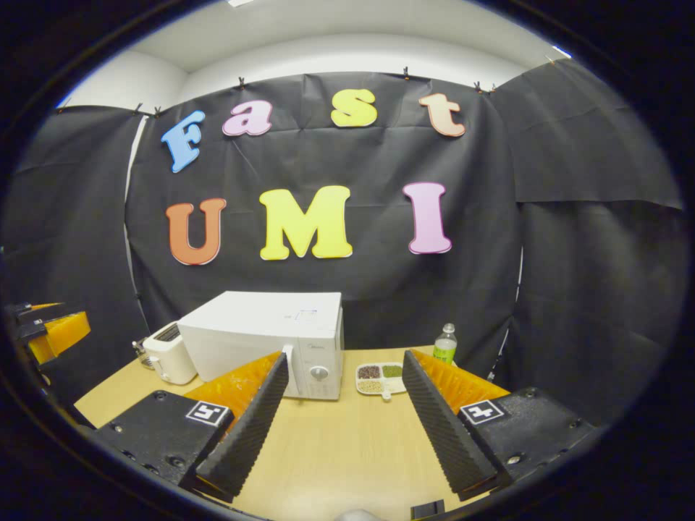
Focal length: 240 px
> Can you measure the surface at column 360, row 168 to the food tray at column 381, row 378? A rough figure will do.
0.85 m.
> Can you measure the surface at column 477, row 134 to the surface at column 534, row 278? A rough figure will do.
0.76 m.
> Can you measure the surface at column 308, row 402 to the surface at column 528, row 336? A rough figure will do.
0.96 m.
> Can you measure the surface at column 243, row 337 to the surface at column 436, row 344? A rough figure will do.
0.49 m.
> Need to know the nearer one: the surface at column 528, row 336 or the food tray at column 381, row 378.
The food tray at column 381, row 378.
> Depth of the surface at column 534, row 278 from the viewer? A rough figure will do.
0.75 m.
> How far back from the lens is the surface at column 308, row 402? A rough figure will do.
0.50 m.
